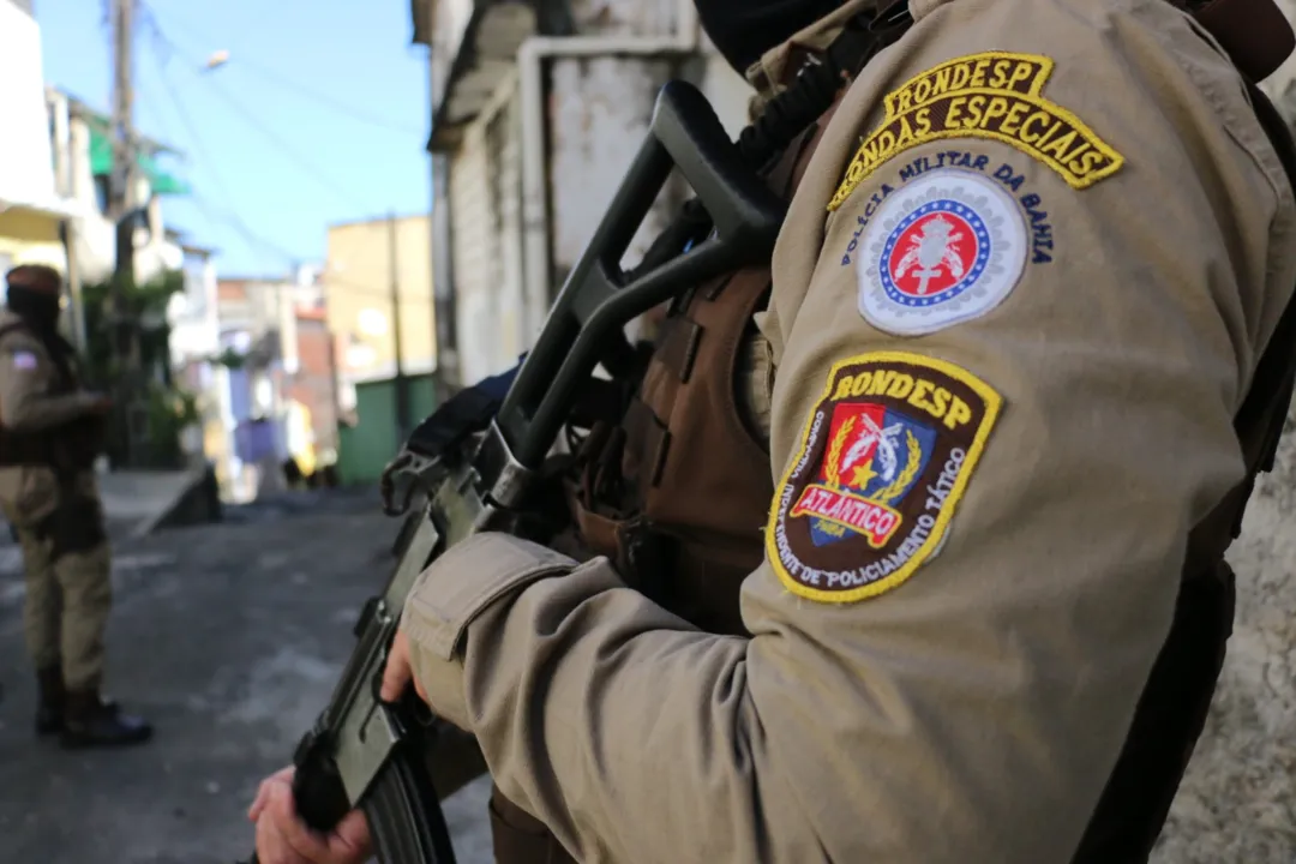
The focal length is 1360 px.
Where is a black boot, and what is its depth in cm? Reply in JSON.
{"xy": [100, 723], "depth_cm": 438.8}
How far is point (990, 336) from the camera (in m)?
2.407
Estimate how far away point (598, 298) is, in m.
2.690
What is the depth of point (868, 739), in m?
2.406
